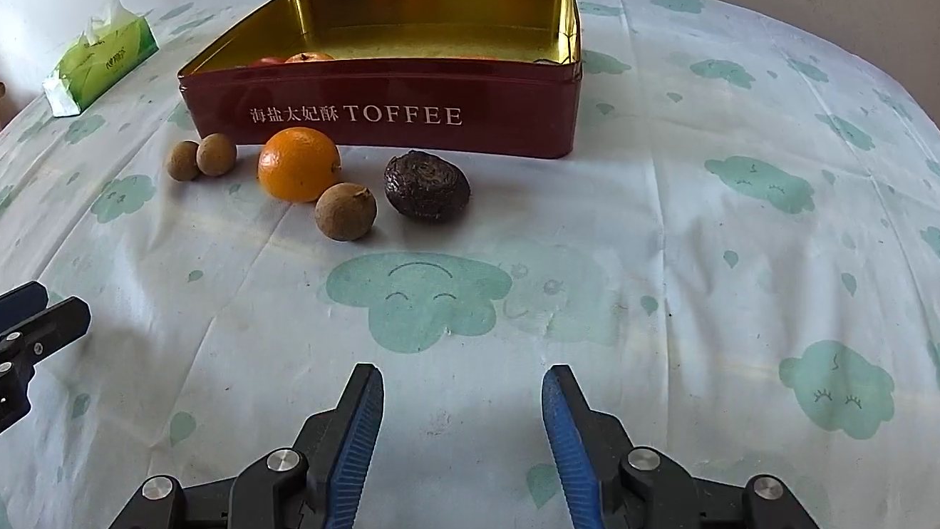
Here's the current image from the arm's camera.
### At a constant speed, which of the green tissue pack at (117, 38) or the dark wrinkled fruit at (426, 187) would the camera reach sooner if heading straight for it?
the dark wrinkled fruit

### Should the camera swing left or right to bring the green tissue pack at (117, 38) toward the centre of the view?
left

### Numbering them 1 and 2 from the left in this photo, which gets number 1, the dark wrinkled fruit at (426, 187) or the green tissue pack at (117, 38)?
the green tissue pack

